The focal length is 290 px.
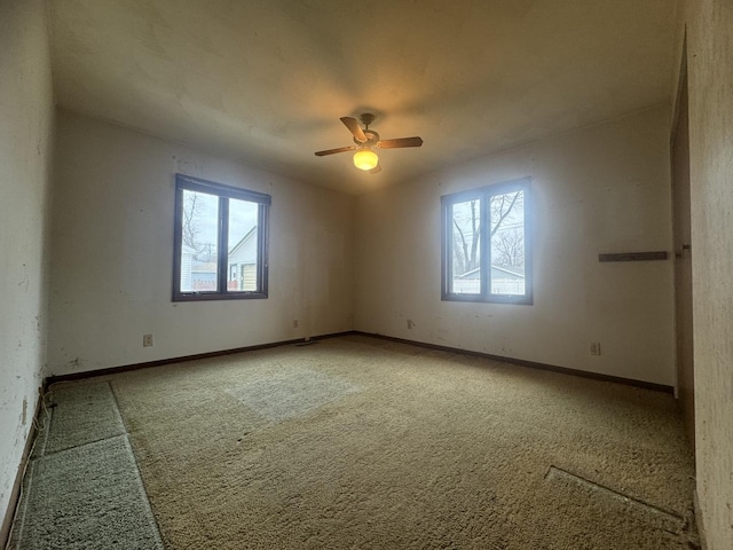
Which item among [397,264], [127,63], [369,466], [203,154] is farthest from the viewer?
[397,264]

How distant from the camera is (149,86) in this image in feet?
7.98

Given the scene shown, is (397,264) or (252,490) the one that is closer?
(252,490)

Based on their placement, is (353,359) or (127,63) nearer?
(127,63)

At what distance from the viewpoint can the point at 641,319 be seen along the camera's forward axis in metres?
2.65

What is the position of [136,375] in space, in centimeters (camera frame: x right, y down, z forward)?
(-231, 101, 293)

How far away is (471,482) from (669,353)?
7.97 feet

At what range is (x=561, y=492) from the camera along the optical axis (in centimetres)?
133

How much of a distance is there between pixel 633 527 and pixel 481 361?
7.85 ft

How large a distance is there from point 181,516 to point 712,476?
192 centimetres

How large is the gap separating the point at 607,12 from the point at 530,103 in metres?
0.90

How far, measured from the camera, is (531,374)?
3029 mm

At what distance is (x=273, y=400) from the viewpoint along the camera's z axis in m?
2.35

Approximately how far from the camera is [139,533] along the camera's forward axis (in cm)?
110

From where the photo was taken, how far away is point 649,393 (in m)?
2.49

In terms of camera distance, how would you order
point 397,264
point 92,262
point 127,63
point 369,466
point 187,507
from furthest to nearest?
point 397,264
point 92,262
point 127,63
point 369,466
point 187,507

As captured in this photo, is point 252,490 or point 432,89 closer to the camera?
point 252,490

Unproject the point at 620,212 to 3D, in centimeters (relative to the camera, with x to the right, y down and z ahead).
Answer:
(242, -60, 279)

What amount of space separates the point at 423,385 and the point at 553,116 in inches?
113

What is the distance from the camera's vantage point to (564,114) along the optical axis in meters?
2.78

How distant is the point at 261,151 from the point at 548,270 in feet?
11.9

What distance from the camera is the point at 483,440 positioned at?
1.75m

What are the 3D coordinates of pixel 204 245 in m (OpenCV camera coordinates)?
(-2.06, -0.37, 3.72)
